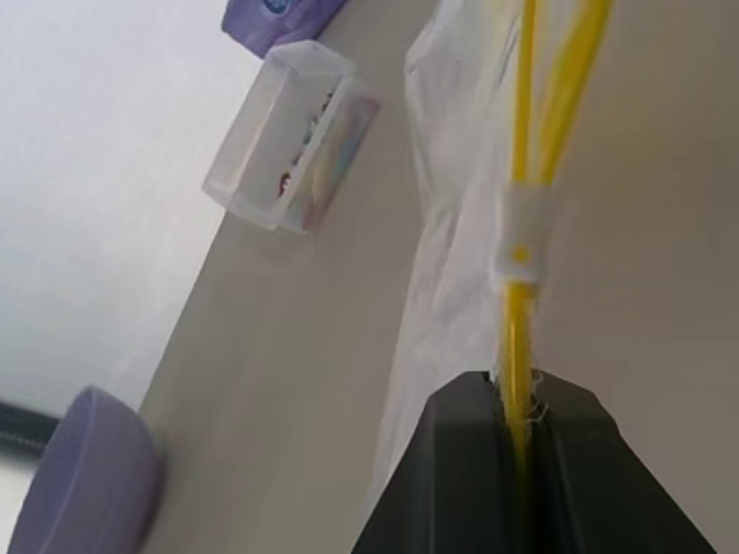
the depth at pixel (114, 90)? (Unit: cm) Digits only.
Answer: 79.5
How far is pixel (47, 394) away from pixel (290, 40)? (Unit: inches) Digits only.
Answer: 18.6
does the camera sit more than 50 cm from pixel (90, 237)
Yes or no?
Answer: Yes
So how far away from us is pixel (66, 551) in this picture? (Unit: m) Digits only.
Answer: 0.427
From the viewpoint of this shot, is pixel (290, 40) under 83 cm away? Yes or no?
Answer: Yes
